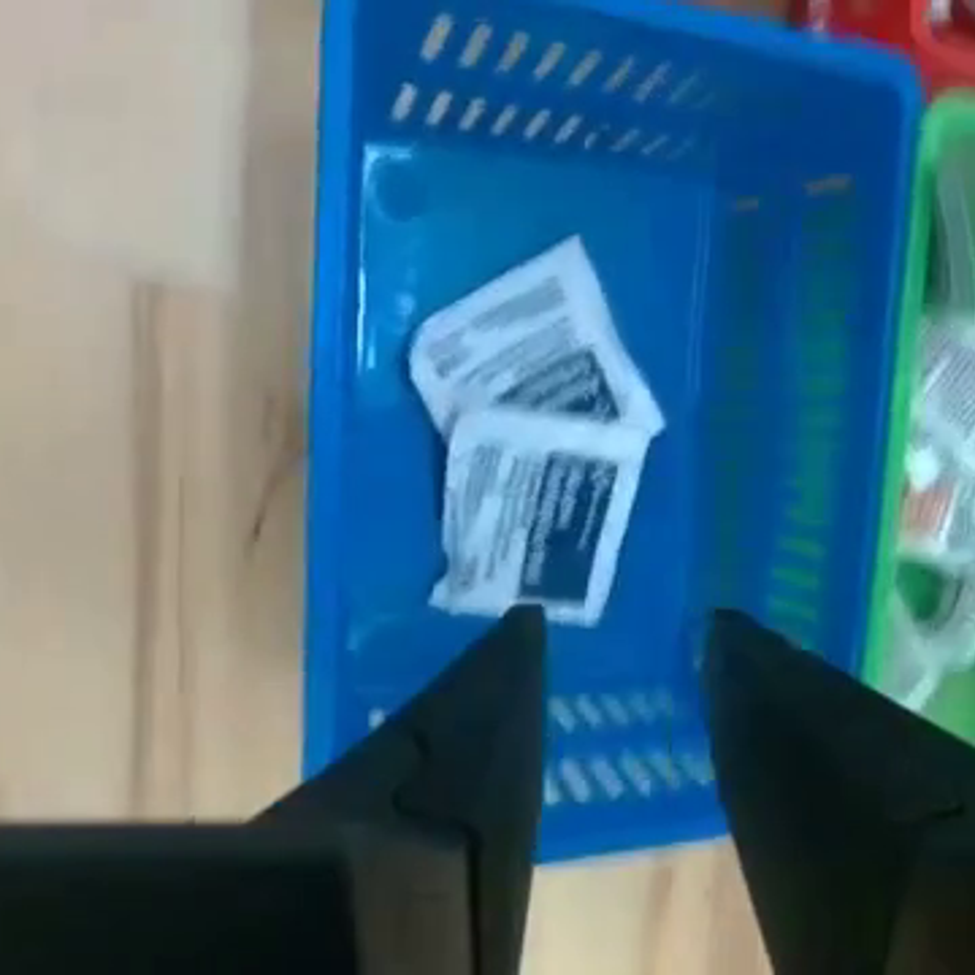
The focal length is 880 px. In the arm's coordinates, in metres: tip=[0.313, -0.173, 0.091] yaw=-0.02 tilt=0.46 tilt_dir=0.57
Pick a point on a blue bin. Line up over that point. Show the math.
Blue bin: pixel (570, 163)
Where the gripper would land: (422, 526)
Offset right in the picture ~ 0.034 m
Offset up in the picture ~ 0.082 m
Picture right, in the arm's axes = (cos(yaw), sin(yaw)) = (cos(-0.02), sin(-0.02)) = (1.000, -0.020)
Picture up, in the arm's axes = (-sin(yaw), cos(yaw)) = (0.020, 1.000)
Move = offset right * picture right + offset up * picture up = 0.034 * (1.000, -0.020) + 0.082 * (0.020, 1.000) = (0.036, 0.081) m
New position = tip + move = (0.313, -0.173) + (0.036, 0.081) = (0.349, -0.092) m
Distance to move = sqrt(0.036**2 + 0.081**2) = 0.089 m
Lined up already (within 0.02 m)? 0.089 >= 0.02, so no
